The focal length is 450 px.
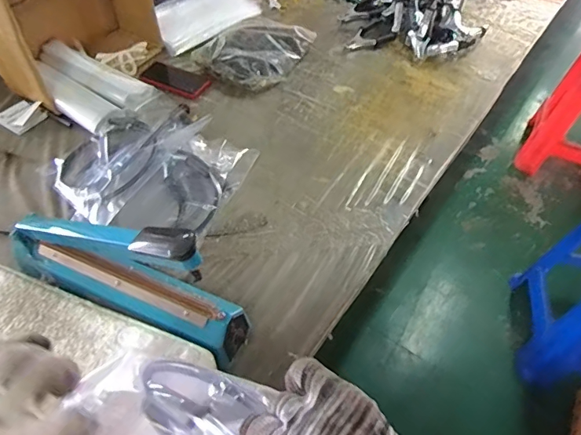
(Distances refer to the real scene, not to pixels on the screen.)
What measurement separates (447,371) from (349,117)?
0.885m

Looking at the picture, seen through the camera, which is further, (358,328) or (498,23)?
(358,328)

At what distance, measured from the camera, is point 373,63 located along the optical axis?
1.167m

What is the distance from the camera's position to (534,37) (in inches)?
50.17

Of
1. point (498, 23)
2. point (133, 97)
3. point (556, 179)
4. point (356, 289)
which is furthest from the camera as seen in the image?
point (556, 179)

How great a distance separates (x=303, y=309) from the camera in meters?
0.719

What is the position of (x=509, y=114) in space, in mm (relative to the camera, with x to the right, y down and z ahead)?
(1046, -496, 2182)

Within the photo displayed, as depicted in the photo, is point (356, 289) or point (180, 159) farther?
point (180, 159)

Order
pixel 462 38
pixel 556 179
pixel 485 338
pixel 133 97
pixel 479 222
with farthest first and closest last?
1. pixel 556 179
2. pixel 479 222
3. pixel 485 338
4. pixel 462 38
5. pixel 133 97

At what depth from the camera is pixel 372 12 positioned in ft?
4.134

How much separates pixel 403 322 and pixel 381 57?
843 millimetres

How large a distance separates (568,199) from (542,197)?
7.45 inches

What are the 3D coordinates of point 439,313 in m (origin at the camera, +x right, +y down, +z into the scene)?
(0.506, 0.326, 1.544)

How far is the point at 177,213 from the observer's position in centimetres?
80.8

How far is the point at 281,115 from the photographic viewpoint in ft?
3.368

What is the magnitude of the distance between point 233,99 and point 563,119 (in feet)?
4.782

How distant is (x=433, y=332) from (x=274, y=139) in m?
0.910

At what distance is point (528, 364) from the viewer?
141.5cm

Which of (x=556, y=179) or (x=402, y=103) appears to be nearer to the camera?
(x=402, y=103)

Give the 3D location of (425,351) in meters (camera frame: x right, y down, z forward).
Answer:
(0.435, 0.432, 1.459)

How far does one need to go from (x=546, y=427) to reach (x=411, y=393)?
0.392m

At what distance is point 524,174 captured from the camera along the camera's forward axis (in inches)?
78.46

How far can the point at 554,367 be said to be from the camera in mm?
1361
